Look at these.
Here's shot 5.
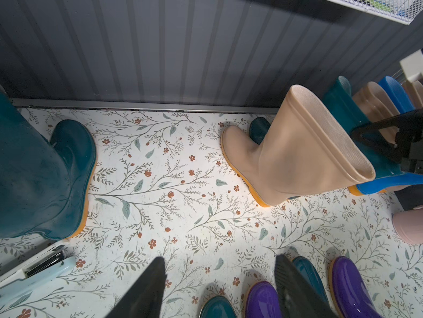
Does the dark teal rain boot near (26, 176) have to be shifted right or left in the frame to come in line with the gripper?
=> Right.
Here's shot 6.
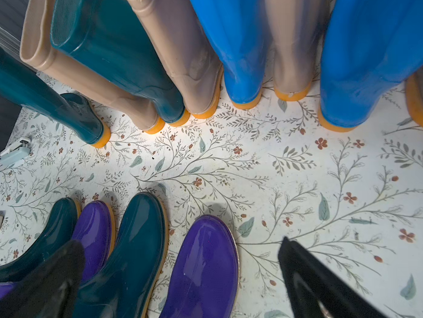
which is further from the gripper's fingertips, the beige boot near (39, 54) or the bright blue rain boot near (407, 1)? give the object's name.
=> The beige boot.
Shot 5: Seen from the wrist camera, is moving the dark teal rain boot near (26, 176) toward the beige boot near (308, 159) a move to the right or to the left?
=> Right.
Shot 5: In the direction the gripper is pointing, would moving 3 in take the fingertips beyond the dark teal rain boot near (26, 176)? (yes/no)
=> No.
